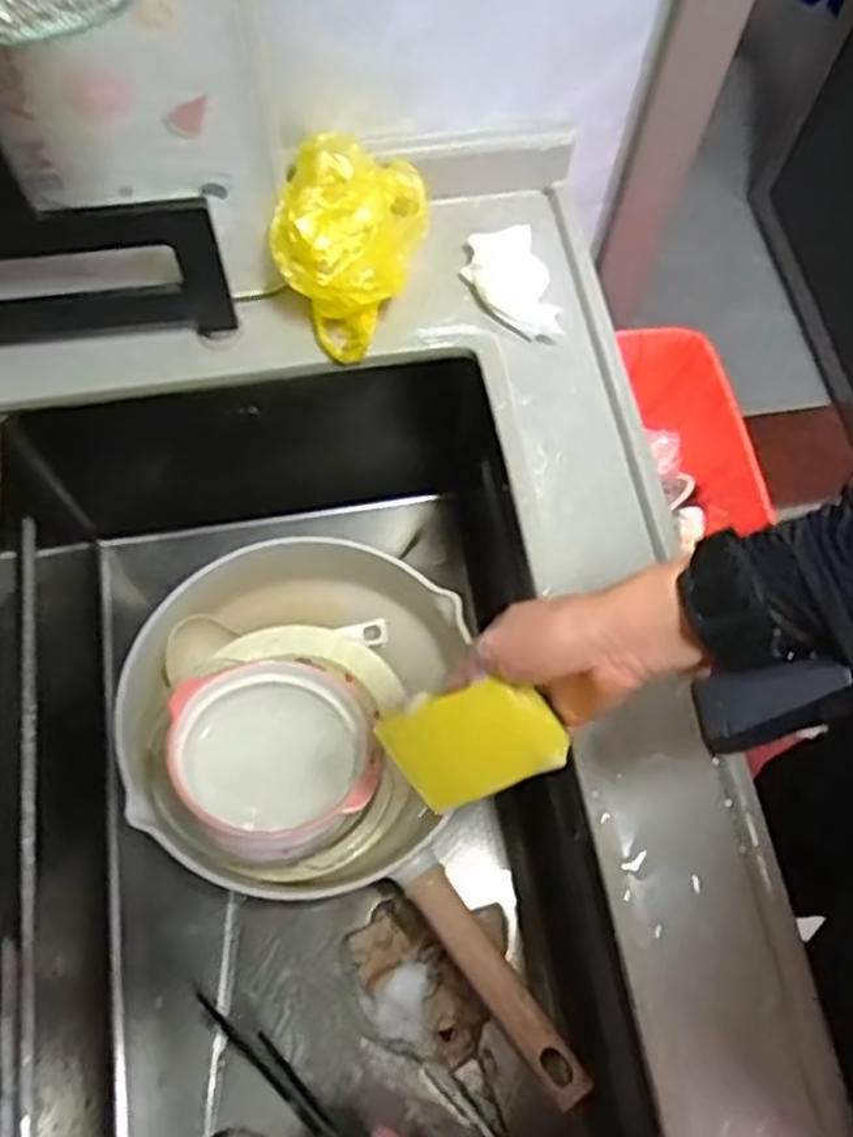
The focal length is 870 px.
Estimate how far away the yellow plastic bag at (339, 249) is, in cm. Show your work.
Endpoints: (404, 159), (326, 355)
Actual size ≈ 15.1 cm
Apparent size = sqrt((404 - 326)^2 + (355 - 159)^2) = 211 px
Distance = focal length * actual size / apparent size = 870 * 15.1 / 211 = 62.3 cm
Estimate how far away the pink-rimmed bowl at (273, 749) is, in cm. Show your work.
Endpoints: (165, 761), (382, 761)
Actual size ≈ 17.0 cm
Apparent size = 382 - 165 = 217 px
Distance = focal length * actual size / apparent size = 870 * 17.0 / 217 = 68.2 cm
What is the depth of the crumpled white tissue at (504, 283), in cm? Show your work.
Endpoints: (526, 224), (526, 339)
Actual size ≈ 8.8 cm
Apparent size = 339 - 224 = 115 px
Distance = focal length * actual size / apparent size = 870 * 8.8 / 115 = 66.6 cm
